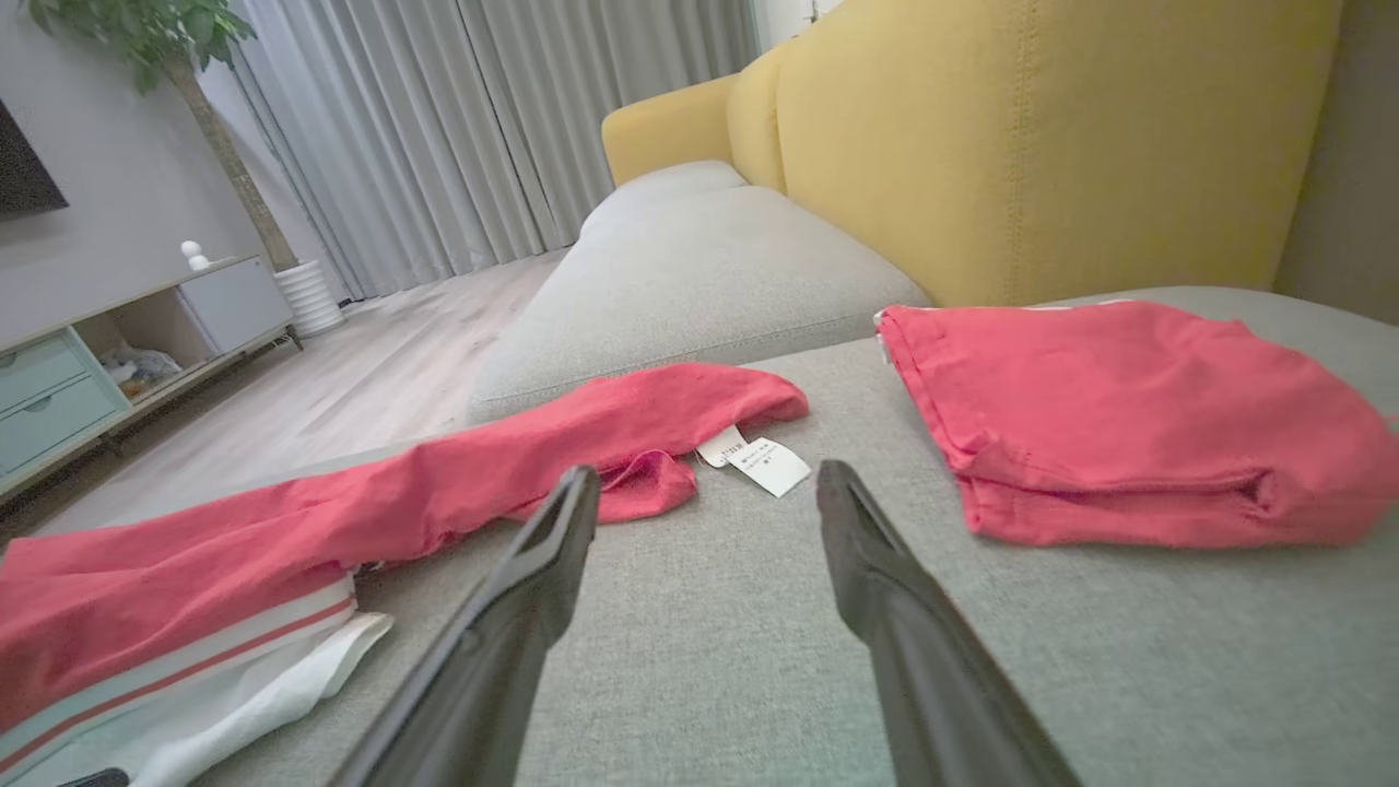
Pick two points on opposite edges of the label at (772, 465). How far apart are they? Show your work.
Actual size ≈ 3.3 cm
Edges: (745, 446), (797, 483)
Size in the image = sqrt((797 - 745)^2 + (483 - 446)^2) = 64 px
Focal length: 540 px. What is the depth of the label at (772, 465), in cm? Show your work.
Depth = focal length * actual size / size in the image = 540 * 3.3 / 64 = 27.8 cm
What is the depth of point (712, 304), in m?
0.62
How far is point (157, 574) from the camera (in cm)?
21.9
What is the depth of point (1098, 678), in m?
0.16
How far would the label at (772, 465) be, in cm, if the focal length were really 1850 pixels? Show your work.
Depth = focal length * actual size / size in the image = 1850 * 3.3 / 64 = 95.4 cm
